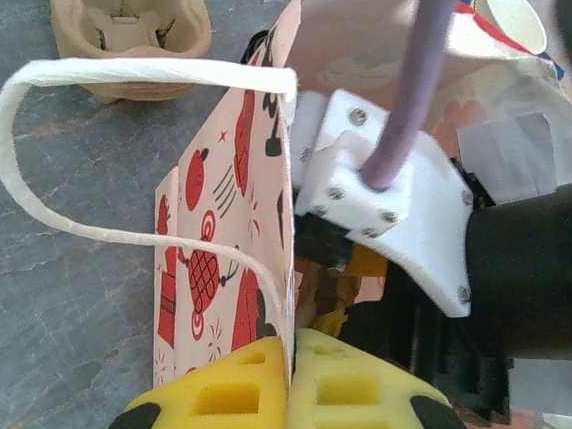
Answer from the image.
front-most of point (x=48, y=125), point (x=307, y=344) - Point (x=307, y=344)
point (x=482, y=0) depth from viewpoint - 377 millimetres
viewer distance to point (x=227, y=9) - 435 millimetres
point (x=113, y=92) camera range - 294 millimetres
point (x=6, y=358) camera depth - 257 millimetres
lens-to-point (x=458, y=226) distance - 138 millimetres
